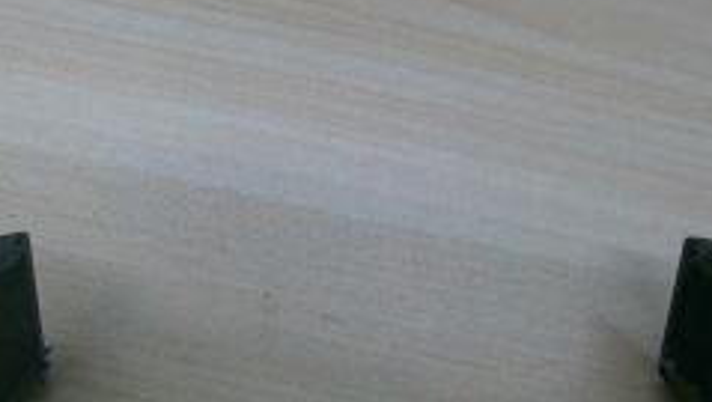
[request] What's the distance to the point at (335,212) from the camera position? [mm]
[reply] Close to 113 mm.
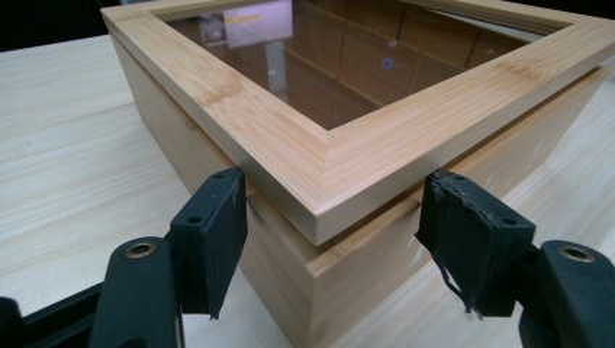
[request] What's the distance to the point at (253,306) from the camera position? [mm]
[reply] Close to 151 mm.
